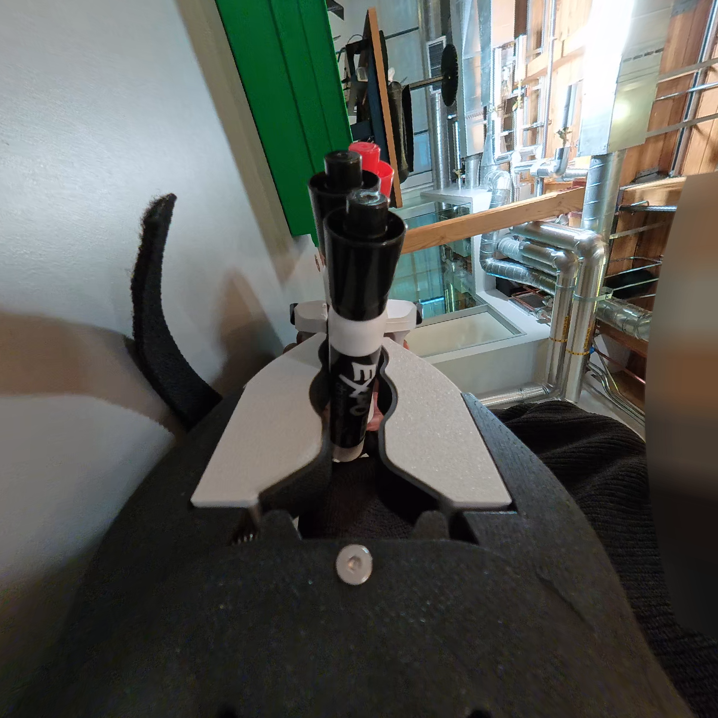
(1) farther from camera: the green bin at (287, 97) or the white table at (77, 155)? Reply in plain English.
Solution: In this photo, of the green bin at (287, 97) and the white table at (77, 155), the more distant one is the green bin.
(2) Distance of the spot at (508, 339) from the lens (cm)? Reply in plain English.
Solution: The spot at (508, 339) sits 321.7 cm from the camera.
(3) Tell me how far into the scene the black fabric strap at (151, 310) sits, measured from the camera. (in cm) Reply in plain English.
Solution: The distance between the lens and the black fabric strap at (151, 310) is 10.4 cm.
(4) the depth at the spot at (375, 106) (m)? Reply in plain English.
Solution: The spot at (375, 106) lies at roughly 1.418 m from the camera.
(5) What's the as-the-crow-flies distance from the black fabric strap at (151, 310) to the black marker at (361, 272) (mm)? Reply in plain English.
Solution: The distance of the black fabric strap at (151, 310) from the black marker at (361, 272) is about 77 mm.
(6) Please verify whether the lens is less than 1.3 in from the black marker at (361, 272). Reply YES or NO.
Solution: NO
